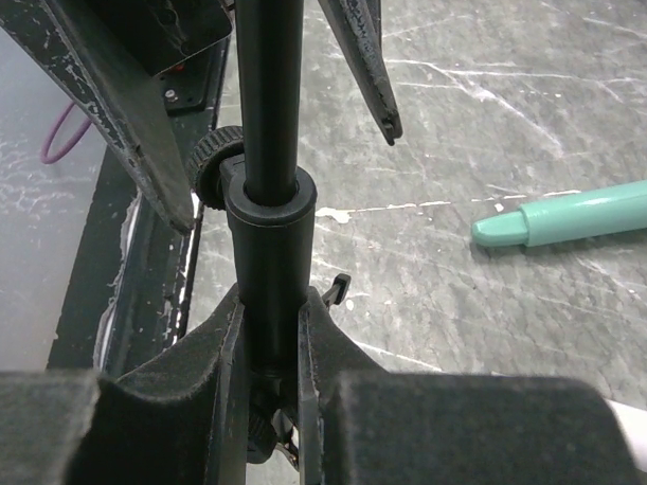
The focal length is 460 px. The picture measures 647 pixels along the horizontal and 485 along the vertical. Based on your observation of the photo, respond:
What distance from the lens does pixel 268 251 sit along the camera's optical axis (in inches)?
3.80

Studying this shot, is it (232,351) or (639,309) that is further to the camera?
(639,309)

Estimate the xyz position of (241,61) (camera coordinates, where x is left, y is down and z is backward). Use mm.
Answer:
(13, -29, -73)

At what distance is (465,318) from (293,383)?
0.238m

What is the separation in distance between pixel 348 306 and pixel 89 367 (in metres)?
0.217

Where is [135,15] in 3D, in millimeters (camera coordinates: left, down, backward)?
(65, -78, -153)

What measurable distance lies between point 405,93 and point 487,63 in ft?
0.273

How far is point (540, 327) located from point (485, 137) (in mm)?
171

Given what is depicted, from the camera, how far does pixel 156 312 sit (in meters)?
0.380

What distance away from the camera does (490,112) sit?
0.419 meters

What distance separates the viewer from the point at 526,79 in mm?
429

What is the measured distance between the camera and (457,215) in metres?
0.377

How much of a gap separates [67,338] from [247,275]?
35.0 cm

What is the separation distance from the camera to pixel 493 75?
1.439 ft

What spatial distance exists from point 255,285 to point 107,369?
1.032 feet

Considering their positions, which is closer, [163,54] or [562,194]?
[163,54]

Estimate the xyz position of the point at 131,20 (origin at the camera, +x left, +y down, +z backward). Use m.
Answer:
(0.067, -0.077, -0.154)

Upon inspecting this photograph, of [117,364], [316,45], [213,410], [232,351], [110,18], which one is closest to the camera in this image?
[213,410]

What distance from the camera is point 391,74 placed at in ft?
1.514

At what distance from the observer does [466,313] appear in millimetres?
340

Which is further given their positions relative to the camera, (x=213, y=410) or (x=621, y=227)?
(x=621, y=227)

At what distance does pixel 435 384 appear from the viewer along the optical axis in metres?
0.034

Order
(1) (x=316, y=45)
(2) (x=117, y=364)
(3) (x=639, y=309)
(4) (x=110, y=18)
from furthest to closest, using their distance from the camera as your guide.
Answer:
(1) (x=316, y=45)
(2) (x=117, y=364)
(3) (x=639, y=309)
(4) (x=110, y=18)
